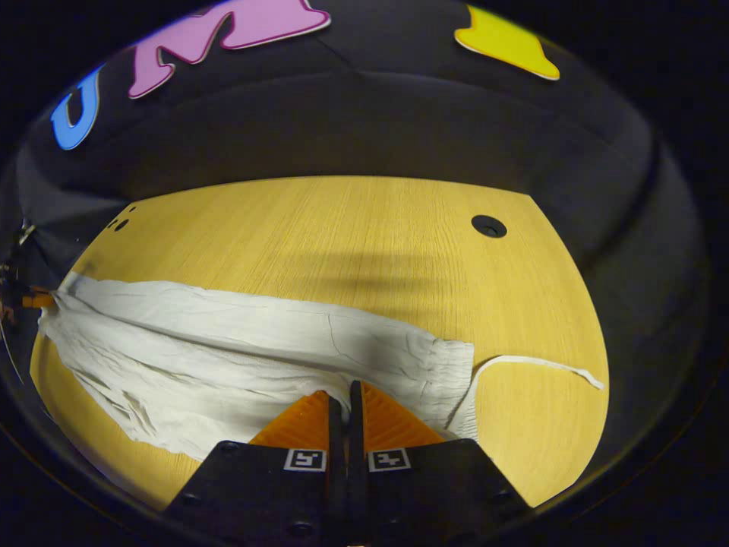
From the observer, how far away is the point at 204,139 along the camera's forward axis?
29.5 cm

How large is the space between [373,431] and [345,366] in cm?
8.8

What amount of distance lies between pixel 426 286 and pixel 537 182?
36.4 centimetres

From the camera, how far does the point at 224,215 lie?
1.175 ft

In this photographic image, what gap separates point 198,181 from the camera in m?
0.399

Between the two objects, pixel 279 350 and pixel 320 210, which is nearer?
pixel 279 350

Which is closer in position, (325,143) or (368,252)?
(368,252)

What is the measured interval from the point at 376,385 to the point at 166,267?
1.129ft

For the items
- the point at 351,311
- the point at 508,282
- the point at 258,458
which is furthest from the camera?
the point at 508,282

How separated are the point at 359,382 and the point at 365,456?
0.073m

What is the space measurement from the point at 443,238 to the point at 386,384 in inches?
8.30

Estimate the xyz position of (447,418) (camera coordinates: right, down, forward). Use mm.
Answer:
(63, 116, 138)

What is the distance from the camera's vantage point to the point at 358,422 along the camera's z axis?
0.296 ft

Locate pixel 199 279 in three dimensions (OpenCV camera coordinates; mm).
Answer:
(-208, 8, 257)

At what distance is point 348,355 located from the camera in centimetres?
17.4

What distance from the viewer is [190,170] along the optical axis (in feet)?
1.186

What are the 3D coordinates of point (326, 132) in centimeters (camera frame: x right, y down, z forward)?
(-5.3, -24.7, 31.4)

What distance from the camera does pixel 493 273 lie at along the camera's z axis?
0.249 metres

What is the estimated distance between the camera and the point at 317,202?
0.362 metres

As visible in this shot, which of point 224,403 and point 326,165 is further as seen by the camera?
point 326,165

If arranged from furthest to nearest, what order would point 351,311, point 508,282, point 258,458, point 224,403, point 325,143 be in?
point 325,143 > point 508,282 > point 351,311 > point 224,403 > point 258,458

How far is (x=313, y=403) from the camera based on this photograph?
0.108 meters

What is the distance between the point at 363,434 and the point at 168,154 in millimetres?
560
